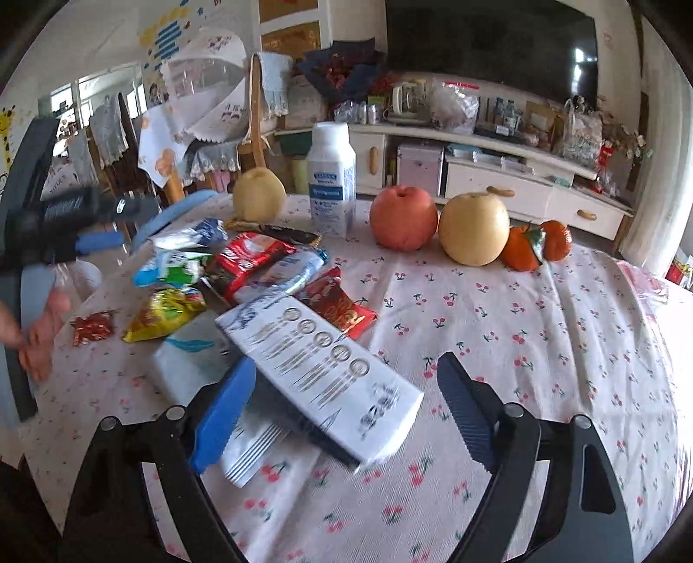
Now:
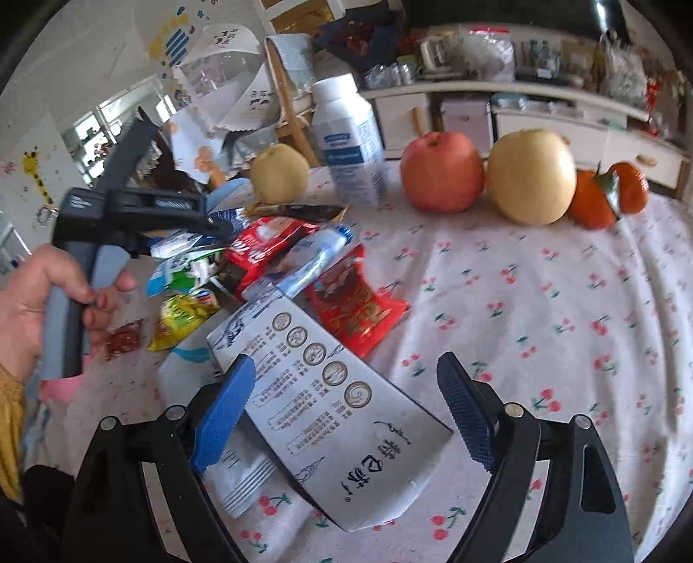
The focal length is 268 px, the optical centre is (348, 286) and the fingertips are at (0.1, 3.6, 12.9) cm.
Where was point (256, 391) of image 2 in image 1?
[274, 364]
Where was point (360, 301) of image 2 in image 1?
[342, 308]
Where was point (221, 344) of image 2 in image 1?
[234, 326]
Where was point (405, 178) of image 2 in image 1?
[373, 218]
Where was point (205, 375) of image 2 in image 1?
[203, 363]
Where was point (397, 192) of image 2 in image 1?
[363, 228]
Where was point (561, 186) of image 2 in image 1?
[496, 238]
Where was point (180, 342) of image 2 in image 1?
[172, 333]
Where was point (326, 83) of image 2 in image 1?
[326, 128]
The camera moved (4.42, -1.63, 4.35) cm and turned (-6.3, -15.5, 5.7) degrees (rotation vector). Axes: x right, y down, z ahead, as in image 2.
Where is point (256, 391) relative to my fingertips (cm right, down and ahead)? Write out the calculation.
Match in image 1: (274, 364)
Lens distortion: large, but it mostly cancels out here
Without the rotation = (274, 364) rotated by (6.3, 15.5, -5.7) degrees = (355, 334)
Disparity in x = 355 - 256 = 99 px
Pixels from centre = 355 - 348 = 7 px
Depth = (focal length * move right - pixels from centre * move ahead) / disparity = (268 * 4.42 - 7 * 4.35) / 99 = (1184.56 - 30.45) / 99 = 1154.11 / 99 = 11.7 cm
Right of the camera ≈ -4.4 cm
Down from the camera ≈ 5.0 cm
Offset = (right, down, depth) - fingertips = (-4.4, 5.0, 11.7) - (0.1, 3.6, 12.9) = (-4.5, 1.4, -1.2) cm
Is that point where the fingertips would close? maybe
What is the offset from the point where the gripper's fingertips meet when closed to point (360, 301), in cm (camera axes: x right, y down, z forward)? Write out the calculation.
Match in image 1: (342, 308)
Lens distortion: small
Without the rotation = (342, 308) rotated by (6.3, 15.5, -5.7) degrees = (417, 275)
Disparity in x = 417 - 360 = 57 px
Pixels from centre = 417 - 348 = 69 px
Depth = (focal length * move right - pixels from centre * move ahead) / disparity = (268 * 4.42 - 69 * 4.35) / 57 = (1184.56 - 300.15) / 57 = 884.41 / 57 = 15.5 cm
Right of the camera = (x - centre x) * depth / focal length = (360 - 348) * 15.5 / 268 = 0.7 cm
Down from the camera = (y - centre y) * depth / focal length = (301 - 286) * 15.5 / 268 = 0.9 cm
Offset = (right, down, depth) - fingertips = (0.7, 0.9, 15.5) - (0.1, 3.6, 12.9) = (0.6, -2.7, 2.6) cm
Is that point where the fingertips would close? no
